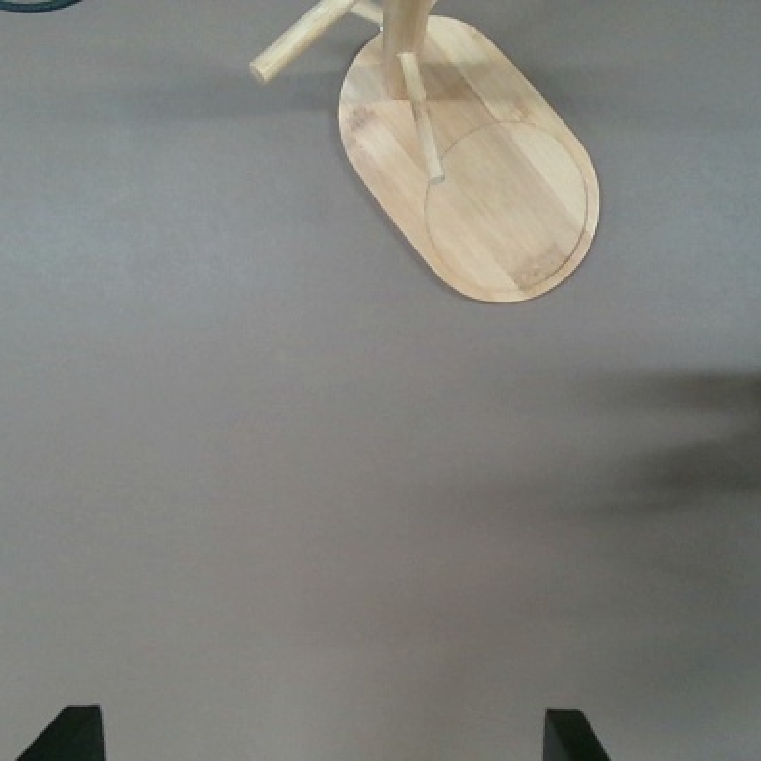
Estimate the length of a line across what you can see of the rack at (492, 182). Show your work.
Real span ≈ 13.3 cm
Edges: (375, 200), (517, 70)
Span in the image = √((517 − 375)² + (200 − 70)²) = 193 px
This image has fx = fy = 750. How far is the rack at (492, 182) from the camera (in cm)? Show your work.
Distance = focal length × real span / span in the image = 750 × 13.3 / 193 = 51.7 cm
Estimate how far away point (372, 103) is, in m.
0.530
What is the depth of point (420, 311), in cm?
57.4
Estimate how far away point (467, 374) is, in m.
0.585
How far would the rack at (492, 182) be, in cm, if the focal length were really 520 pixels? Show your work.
Distance = focal length × real span / span in the image = 520 × 13.3 / 193 = 35.8 cm
